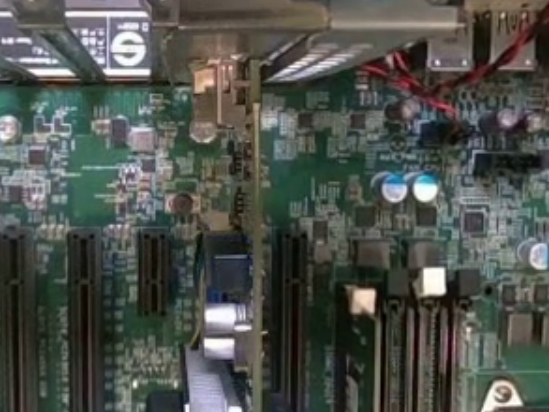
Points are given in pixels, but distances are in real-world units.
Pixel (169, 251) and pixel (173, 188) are 1.9 cm apart.
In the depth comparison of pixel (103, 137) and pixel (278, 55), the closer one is pixel (278, 55).
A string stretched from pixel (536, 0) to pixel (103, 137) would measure 12.2 cm.
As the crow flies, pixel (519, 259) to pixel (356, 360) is 5.8 cm.
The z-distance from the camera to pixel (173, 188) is 22.0 cm.
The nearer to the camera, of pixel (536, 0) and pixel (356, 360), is pixel (536, 0).
